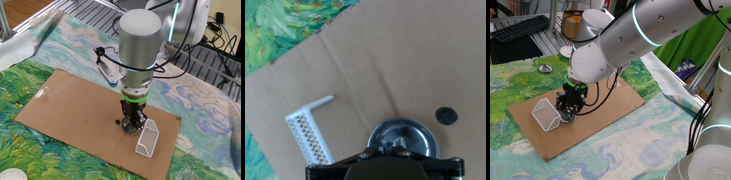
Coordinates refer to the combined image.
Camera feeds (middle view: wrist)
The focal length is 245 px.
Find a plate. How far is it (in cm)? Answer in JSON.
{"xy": [403, 139], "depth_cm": 26.7}
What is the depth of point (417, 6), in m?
0.258
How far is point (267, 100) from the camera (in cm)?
31.1
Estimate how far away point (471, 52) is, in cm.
25.2
